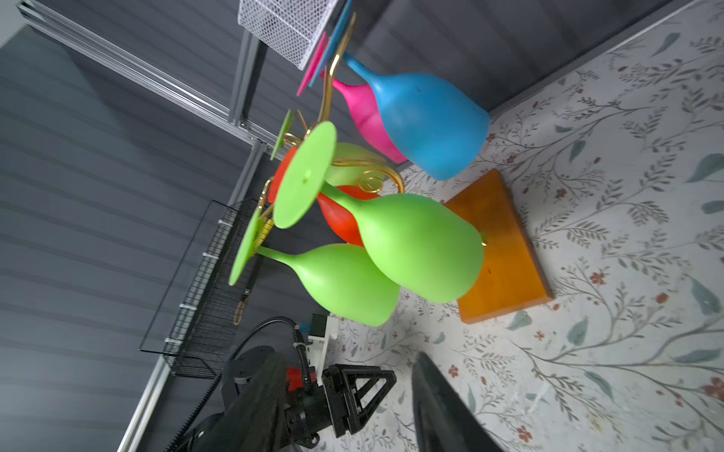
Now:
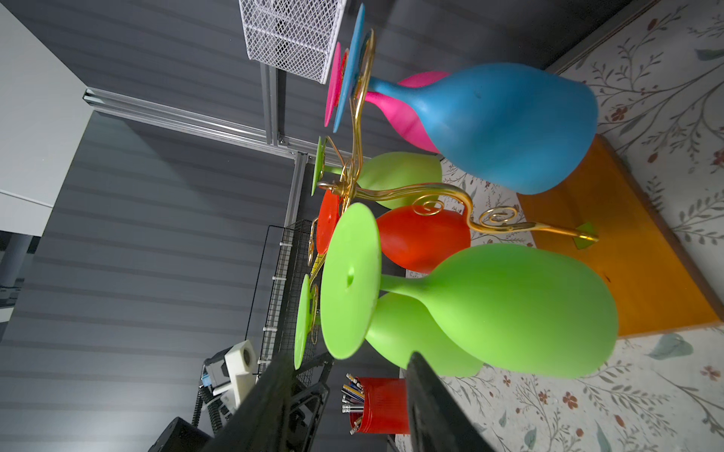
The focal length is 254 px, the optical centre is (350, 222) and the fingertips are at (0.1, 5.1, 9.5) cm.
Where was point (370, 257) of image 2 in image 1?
[325, 162]
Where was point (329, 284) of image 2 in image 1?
[287, 185]
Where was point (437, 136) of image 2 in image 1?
[386, 114]
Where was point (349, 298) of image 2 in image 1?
[304, 188]
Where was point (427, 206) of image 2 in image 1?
[370, 183]
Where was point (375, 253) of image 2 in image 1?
[329, 159]
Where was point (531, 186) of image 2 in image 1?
[442, 167]
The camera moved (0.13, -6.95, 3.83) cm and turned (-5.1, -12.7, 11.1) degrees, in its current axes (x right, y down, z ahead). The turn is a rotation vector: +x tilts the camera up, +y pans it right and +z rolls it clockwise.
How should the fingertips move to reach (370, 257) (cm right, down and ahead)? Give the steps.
In image 1: (325, 162)
Lens distortion: small
Corrected for the turn = (325, 162) rotated by (5.1, 12.7, -11.1) degrees = (368, 138)
Parallax in y = 138 - 257 = -119 px
Pixels from centre = 138 - 222 = -84 px
Depth = (focal length * move down - pixels from centre * move ahead) / parallax = (254 * (-6.95) - (-84) * 3.83) / (-119) = (-1765.3 - (-321.72)) / (-119) = -1443.58 / (-119) = 12.1 cm
Right of the camera = (x - centre x) * depth / focal length = (370 - 350) * 12.1 / 254 = 1.0 cm
Down from the camera = (y - centre y) * depth / focal length = (257 - 222) * 12.1 / 254 = 1.7 cm
Offset = (right, down, depth) - fingertips = (1.0, 1.7, 12.1) - (0.1, 5.1, 9.5) = (0.9, -3.4, 2.6) cm
If I closed now, would that point be between the fingertips? no
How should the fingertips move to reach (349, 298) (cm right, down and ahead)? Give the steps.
In image 1: (304, 188)
Lens distortion: small
Corrected for the turn = (304, 188) rotated by (5.1, 12.7, -11.1) degrees = (352, 170)
Parallax in y = 170 - 298 = -128 px
Pixels from centre = 170 - 222 = -52 px
Depth = (focal length * move down - pixels from centre * move ahead) / parallax = (254 * (-6.95) - (-52) * 3.83) / (-128) = (-1765.3 - (-199.16)) / (-128) = -1566.14 / (-128) = 12.2 cm
Right of the camera ≈ -0.1 cm
Down from the camera ≈ 3.5 cm
Offset = (right, down, depth) - fingertips = (-0.1, 3.5, 12.2) - (0.1, 5.1, 9.5) = (-0.2, -1.6, 2.7) cm
If I closed now, would that point be between the fingertips? no
